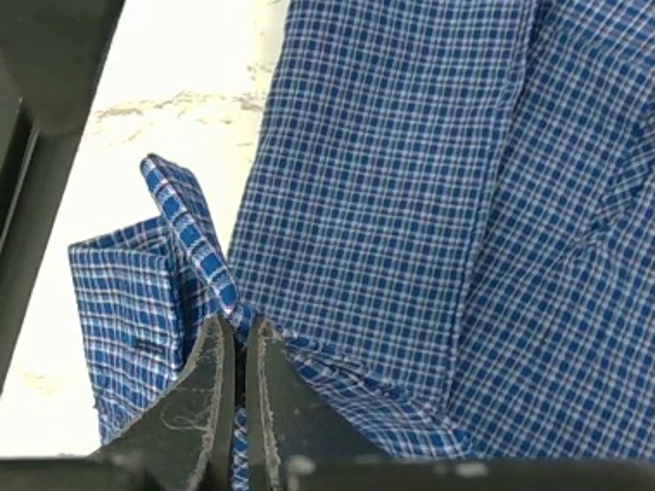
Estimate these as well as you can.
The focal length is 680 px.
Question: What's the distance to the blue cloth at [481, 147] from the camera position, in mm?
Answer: around 293 mm

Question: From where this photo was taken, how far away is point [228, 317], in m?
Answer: around 0.14 m

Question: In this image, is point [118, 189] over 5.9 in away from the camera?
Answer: yes

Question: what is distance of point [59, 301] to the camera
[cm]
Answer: around 34 cm

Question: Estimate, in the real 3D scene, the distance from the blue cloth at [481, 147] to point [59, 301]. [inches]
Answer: around 9 in

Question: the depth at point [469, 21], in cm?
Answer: around 31 cm

